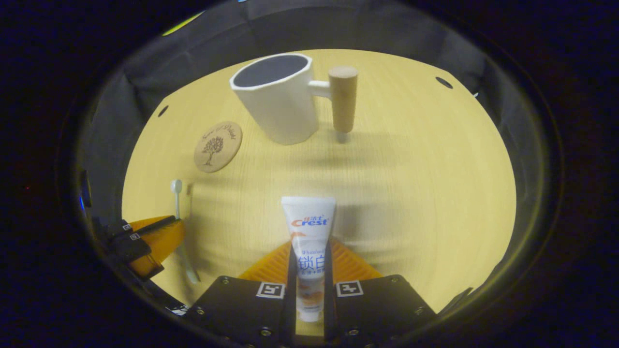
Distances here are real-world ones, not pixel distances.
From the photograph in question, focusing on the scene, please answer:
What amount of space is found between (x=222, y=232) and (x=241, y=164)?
108 mm

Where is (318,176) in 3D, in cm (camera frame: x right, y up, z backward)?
(1.0, 0.2, -17.8)

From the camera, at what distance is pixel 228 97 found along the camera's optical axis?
24.8 cm

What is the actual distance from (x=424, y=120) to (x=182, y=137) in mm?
457

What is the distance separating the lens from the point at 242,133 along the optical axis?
0.691 feet

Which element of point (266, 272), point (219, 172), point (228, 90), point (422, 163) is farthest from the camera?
point (228, 90)

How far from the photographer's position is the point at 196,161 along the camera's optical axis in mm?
204

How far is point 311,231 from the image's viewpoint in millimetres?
129

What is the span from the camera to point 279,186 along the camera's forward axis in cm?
17.9

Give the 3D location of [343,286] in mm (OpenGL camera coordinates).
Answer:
(18, -68, -64)

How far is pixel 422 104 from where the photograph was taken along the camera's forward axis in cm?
20.1

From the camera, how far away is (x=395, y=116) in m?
0.195

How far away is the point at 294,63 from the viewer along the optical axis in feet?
0.400

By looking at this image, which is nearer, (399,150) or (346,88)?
(346,88)

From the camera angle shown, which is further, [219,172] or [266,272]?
[219,172]

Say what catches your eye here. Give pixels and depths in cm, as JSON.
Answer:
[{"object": "coaster", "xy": [217, 146], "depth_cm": 20.6}, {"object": "cup", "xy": [278, 99], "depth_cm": 11.3}, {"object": "wooden desktop", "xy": [410, 193], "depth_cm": 16.0}, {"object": "toothpaste", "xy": [308, 242], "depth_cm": 12.3}]

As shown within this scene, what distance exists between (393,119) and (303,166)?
0.157 m

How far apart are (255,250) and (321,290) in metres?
0.093
